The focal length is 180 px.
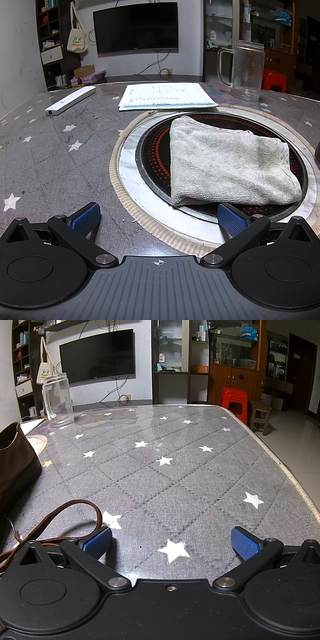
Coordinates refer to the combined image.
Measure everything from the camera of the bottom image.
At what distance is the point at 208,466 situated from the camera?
0.785ft

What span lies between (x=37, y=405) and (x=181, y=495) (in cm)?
270.1

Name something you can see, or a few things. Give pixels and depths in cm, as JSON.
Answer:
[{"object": "brown shoelace", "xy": [48, 519], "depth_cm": 13.9}, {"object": "star-patterned table", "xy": [196, 473], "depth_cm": 22.8}]

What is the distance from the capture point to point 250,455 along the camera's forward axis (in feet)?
0.870

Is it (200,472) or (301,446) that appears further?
(301,446)

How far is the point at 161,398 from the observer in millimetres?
2023

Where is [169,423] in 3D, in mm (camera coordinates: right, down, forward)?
(19, -121, 382)

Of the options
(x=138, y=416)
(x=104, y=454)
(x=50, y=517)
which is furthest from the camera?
(x=138, y=416)

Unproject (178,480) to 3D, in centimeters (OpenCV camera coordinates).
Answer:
(2.2, 0.1, 21.7)

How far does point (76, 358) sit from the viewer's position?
1825 millimetres

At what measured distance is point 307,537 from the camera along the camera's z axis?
0.439 ft

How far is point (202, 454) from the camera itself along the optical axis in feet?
0.882

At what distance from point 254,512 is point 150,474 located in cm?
13.1

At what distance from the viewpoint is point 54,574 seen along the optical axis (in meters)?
0.053

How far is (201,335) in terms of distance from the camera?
4.987ft

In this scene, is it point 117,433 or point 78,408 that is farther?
point 78,408

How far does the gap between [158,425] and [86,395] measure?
7.601 ft

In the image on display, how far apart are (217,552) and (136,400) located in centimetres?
229.6
